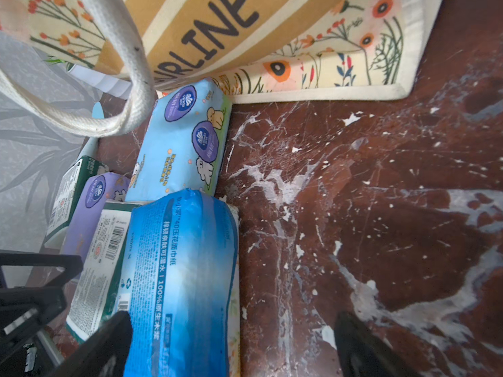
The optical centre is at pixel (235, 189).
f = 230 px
Measured from the gripper fingertips, where does the bag handle sit? Use cm and the camera axes x right, y down, z forward, and give x, y, z. -> (-5.6, -12.7, 0.7)
Tell me the x, y, z offset in cm from the gripper's fingertips to the light blue pack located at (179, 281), along camera axes x right, y down, z forward. -> (-3.6, 0.8, 6.2)
